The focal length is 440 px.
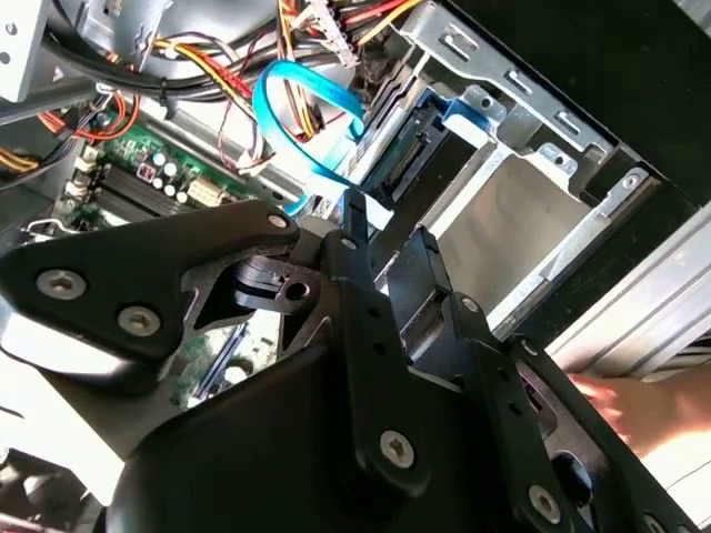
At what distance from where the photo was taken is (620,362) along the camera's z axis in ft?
1.350

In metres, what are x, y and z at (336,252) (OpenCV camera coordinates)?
(-0.005, -0.003, 0.113)

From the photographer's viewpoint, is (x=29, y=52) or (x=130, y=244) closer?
(x=130, y=244)

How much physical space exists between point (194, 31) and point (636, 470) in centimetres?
29.1

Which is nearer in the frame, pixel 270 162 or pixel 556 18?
pixel 556 18

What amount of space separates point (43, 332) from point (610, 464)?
10.5cm

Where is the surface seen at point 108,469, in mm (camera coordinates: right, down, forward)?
(-34, 29, 61)

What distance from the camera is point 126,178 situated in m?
0.305

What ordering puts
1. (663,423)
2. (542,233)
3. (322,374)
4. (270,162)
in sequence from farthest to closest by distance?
(663,423), (270,162), (542,233), (322,374)

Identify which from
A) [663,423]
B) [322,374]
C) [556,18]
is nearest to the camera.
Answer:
[322,374]

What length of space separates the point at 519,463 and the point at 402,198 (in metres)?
0.117

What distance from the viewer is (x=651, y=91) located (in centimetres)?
13.4

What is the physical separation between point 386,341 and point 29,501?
1.113 ft

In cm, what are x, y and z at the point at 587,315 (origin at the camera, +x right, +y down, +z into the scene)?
(20.8, 4.6, 39.0)

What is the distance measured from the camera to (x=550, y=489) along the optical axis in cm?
7.2

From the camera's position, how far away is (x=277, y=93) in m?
0.275

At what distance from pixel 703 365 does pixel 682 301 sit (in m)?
0.082

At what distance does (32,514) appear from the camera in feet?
0.953

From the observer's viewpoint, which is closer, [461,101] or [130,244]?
[130,244]

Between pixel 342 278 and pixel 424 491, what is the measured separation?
4.8cm

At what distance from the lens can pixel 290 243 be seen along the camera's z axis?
0.365ft

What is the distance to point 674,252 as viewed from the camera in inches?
14.10

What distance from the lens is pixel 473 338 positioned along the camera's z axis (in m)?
0.110
